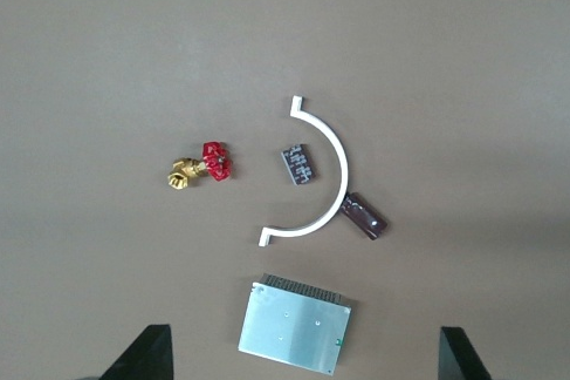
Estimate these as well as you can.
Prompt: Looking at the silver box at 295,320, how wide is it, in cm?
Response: approx. 12.8 cm

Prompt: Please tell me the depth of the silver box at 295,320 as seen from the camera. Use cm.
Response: approx. 58.4 cm

